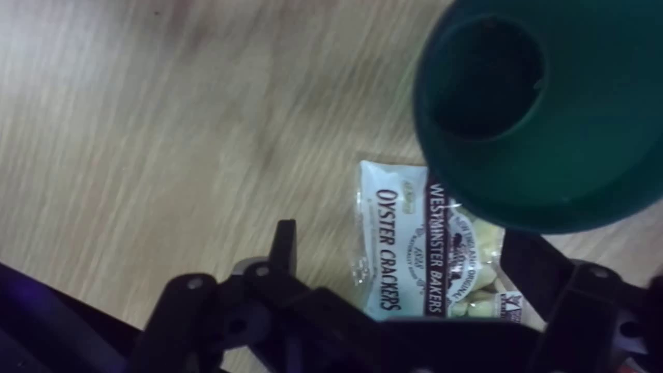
Q1. i need the depth for pixel column 212, row 328
(Unit: centimeters) No need to be exact.
A1. 11 centimeters

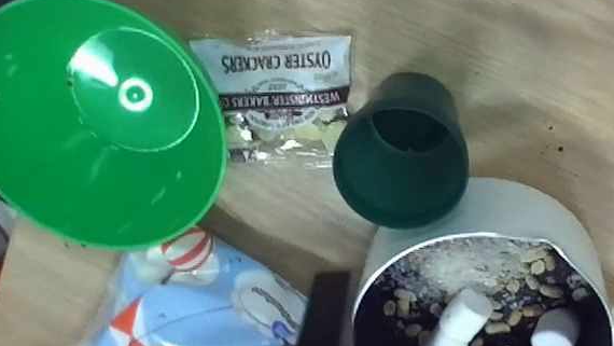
Q2. i need the depth for pixel column 583, row 309
(Unit: centimeters) No need to be exact.
A2. 53 centimeters

